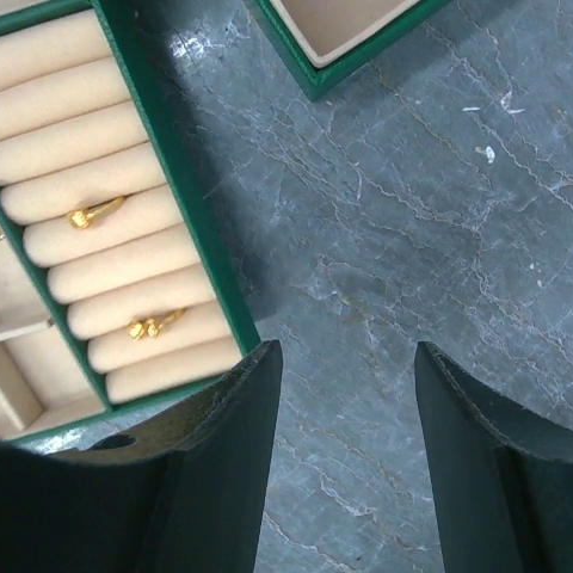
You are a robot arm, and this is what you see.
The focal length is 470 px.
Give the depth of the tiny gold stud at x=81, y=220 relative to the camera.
6.7 in.
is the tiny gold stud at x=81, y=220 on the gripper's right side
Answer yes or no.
No.
